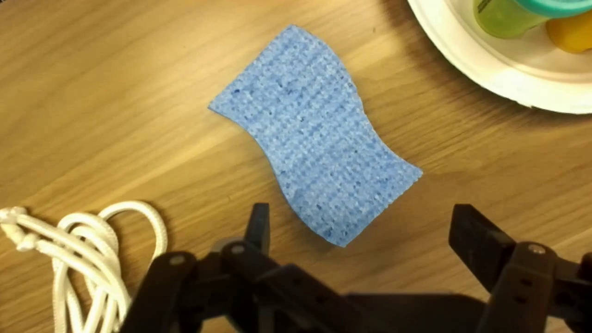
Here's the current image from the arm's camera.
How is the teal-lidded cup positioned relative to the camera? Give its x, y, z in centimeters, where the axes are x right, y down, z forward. (10.5, -7.6, 17.0)
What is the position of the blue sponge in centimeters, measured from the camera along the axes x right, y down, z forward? (-0.4, -3.7, 18.1)
